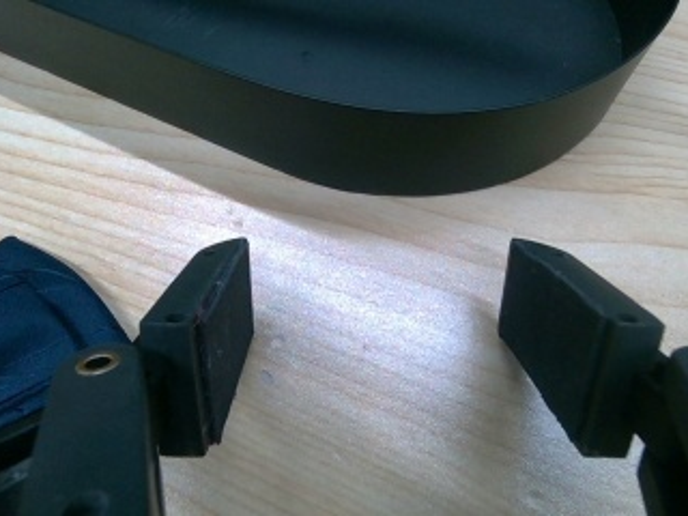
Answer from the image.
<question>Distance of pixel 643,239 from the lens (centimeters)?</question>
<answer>about 12.2 centimeters</answer>
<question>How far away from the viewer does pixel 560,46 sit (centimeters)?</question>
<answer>about 15.3 centimeters</answer>
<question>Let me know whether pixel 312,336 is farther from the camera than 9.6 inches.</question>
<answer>nope</answer>
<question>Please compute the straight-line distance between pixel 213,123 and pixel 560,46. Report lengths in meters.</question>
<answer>about 0.114 meters</answer>
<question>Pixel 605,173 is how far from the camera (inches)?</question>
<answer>about 5.2 inches</answer>
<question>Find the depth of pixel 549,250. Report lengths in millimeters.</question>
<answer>about 88 millimeters</answer>
